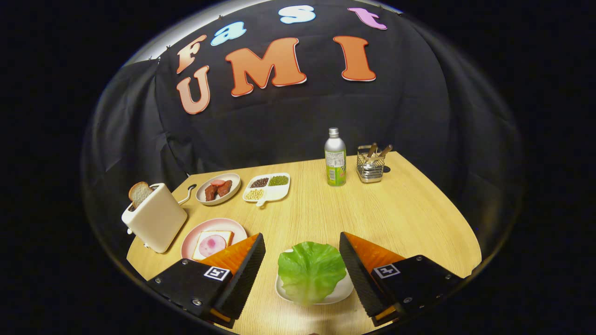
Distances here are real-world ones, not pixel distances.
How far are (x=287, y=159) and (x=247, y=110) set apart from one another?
354 mm

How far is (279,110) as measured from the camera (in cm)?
63.9

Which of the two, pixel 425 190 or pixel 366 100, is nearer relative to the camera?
pixel 425 190

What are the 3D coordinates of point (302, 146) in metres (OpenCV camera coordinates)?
(0.000, -0.151, 0.729)

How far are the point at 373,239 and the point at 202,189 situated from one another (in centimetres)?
65.9

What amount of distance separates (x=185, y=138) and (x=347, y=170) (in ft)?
3.51

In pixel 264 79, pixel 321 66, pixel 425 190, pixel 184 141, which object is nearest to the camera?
pixel 425 190

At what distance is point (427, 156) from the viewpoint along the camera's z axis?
0.64 meters

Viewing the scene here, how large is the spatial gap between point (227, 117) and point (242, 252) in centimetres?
80.3

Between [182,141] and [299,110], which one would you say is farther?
[182,141]

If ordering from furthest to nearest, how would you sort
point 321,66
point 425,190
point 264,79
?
point 264,79 → point 321,66 → point 425,190

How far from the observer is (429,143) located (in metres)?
0.60

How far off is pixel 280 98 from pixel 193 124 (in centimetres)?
62.1

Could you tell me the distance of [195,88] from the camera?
59.3 centimetres

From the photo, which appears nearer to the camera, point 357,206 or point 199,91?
point 357,206

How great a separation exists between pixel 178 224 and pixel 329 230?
1.523ft

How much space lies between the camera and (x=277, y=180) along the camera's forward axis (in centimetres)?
54.1

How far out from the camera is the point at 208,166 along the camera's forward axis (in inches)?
36.87

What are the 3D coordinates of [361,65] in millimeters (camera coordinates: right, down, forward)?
(261, -547, 471)

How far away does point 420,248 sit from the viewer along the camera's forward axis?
210mm

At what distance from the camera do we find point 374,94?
53.8 cm

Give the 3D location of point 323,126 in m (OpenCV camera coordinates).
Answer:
(0.095, -0.246, 0.658)

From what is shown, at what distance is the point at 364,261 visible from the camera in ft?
0.27
